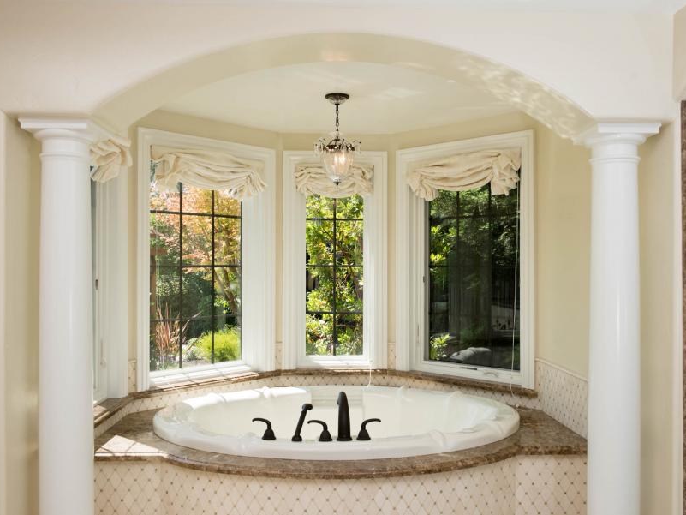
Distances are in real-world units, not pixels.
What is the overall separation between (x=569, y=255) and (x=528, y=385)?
894 mm

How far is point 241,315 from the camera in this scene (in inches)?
181

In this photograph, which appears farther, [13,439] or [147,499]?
[147,499]

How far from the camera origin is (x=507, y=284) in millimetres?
4119

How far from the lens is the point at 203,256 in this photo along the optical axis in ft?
14.3

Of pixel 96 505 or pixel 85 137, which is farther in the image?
pixel 96 505

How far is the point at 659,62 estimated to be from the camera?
7.85 feet

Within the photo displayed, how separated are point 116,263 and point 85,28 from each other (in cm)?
167

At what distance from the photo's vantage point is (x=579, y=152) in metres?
3.35

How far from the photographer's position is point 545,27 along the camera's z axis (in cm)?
238

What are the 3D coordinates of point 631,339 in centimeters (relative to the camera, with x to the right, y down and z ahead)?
(112, 32, 241)

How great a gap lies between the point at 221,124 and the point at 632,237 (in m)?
2.87

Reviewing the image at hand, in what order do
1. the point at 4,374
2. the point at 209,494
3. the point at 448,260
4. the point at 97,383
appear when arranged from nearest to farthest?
the point at 4,374 → the point at 209,494 → the point at 97,383 → the point at 448,260

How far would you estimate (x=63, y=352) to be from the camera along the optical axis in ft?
7.68

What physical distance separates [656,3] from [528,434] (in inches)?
81.7

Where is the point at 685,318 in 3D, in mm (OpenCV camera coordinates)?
(1316, 234, 2381)

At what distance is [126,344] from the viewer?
3.73 metres

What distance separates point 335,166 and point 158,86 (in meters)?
1.40

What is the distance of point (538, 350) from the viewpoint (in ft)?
12.7

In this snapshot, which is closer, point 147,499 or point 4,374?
point 4,374

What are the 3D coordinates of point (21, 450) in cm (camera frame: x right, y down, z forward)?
(-123, 74, 240)

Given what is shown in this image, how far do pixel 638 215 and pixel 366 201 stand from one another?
2.43m

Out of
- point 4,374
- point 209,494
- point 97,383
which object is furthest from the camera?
point 97,383
